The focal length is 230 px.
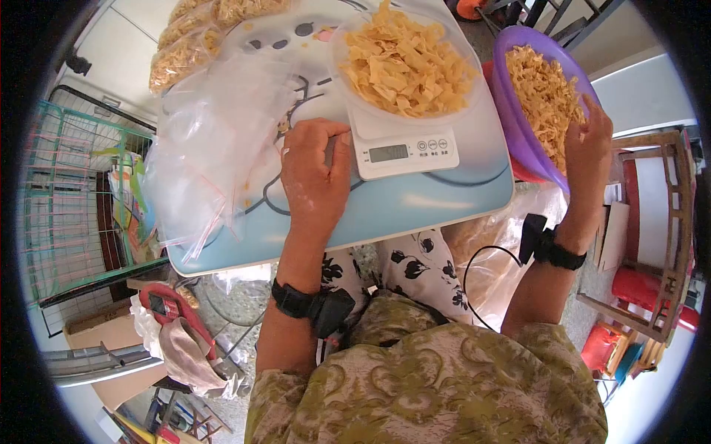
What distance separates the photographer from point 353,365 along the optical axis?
0.749 feet

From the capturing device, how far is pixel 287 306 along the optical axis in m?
0.25

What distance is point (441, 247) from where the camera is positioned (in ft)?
1.25

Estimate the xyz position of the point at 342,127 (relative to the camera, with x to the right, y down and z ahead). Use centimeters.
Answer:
(-2.6, -11.3, 25.5)

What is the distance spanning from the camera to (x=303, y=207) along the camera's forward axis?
0.747 feet

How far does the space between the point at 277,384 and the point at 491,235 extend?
19.78 inches

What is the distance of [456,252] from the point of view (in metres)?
0.49

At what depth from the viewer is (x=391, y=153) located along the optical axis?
0.888ft

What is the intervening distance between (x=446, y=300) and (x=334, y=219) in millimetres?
256

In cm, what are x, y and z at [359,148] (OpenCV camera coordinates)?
(-0.6, -8.8, 26.6)

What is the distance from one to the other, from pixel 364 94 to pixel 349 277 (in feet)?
0.92

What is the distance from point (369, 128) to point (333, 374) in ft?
0.92

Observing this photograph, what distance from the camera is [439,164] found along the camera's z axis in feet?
0.90

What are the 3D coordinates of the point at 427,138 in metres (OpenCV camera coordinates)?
(0.081, -0.107, 0.271)

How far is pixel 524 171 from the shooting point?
1.267 feet

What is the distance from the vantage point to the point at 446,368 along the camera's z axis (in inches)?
7.48

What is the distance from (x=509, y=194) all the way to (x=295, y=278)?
13.02 inches
